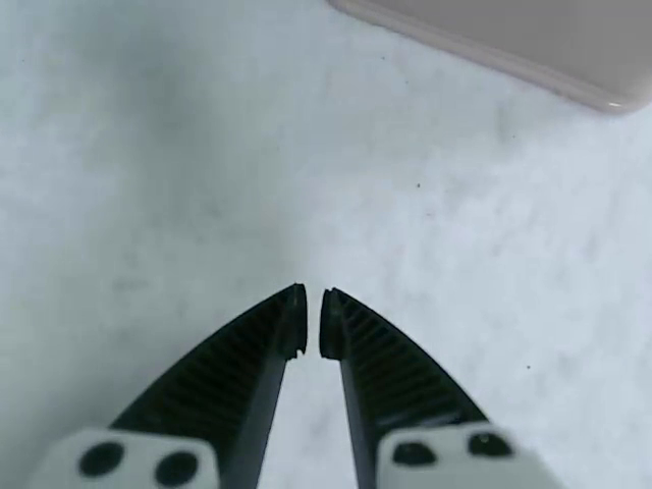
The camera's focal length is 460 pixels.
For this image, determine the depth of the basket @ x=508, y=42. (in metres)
0.177 m
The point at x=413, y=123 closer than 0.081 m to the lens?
No
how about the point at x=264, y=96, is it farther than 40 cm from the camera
No
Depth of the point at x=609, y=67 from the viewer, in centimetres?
16.4 cm
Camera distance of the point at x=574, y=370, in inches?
6.6 in
